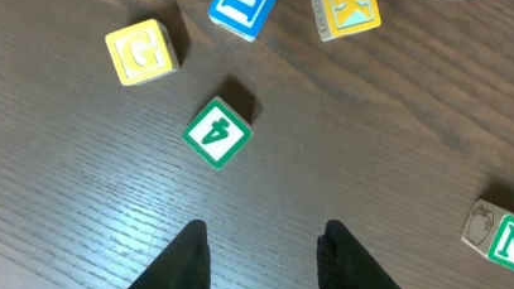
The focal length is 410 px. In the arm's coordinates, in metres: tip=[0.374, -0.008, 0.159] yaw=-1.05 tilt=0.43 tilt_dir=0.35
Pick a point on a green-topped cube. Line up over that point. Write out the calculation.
Green-topped cube: pixel (216, 135)
Spot straight below the gripper: (240, 151)
Gap right in the picture ~ -0.013 m
Gap up in the picture ~ 0.009 m
Picture right, in the arm's axes = (cos(yaw), sin(yaw)) = (cos(-1.05), sin(-1.05)) = (0.498, -0.867)
Picture up, in the arm's axes = (-sin(yaw), cos(yaw)) = (0.867, 0.498)
Move = gap right * picture right + gap up * picture up = -0.013 * (0.498, -0.867) + 0.009 * (0.867, 0.498) = (0.001, 0.016) m
Target = tip + move = (0.374, -0.008) + (0.001, 0.016) = (0.375, 0.008) m
Length of the move = sqrt(0.001**2 + 0.016**2) = 0.016 m
Lined up to begin with (within 0.02 m)? 0.016 < 0.02, so yes
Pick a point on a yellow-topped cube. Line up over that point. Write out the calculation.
Yellow-topped cube: pixel (140, 48)
Spot straight below the gripper: (240, 151)
Gap right in the picture ~ -0.055 m
Gap up in the picture ~ 0.057 m
Picture right, in the arm's axes = (cos(yaw), sin(yaw)) = (cos(-1.05), sin(-1.05)) = (0.498, -0.867)
Picture up, in the arm's axes = (-sin(yaw), cos(yaw)) = (0.867, 0.498)
Move = gap right * picture right + gap up * picture up = -0.055 * (0.498, -0.867) + 0.057 * (0.867, 0.498) = (0.022, 0.076) m
Target = tip + move = (0.374, -0.008) + (0.022, 0.076) = (0.396, 0.068) m
Length of the move = sqrt(0.022**2 + 0.076**2) = 0.079 m
Lined up to begin with (within 0.02 m)? 0.079 >= 0.02, so no
